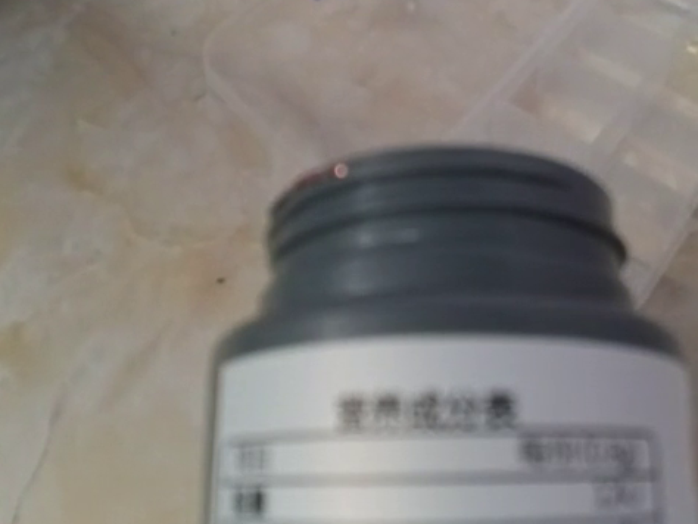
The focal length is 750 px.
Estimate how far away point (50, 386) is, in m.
0.187
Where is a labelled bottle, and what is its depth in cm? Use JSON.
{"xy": [449, 401], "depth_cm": 5.5}
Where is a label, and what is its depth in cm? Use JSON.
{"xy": [401, 457], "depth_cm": 5.4}
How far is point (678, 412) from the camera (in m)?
0.066
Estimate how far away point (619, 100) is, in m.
0.232
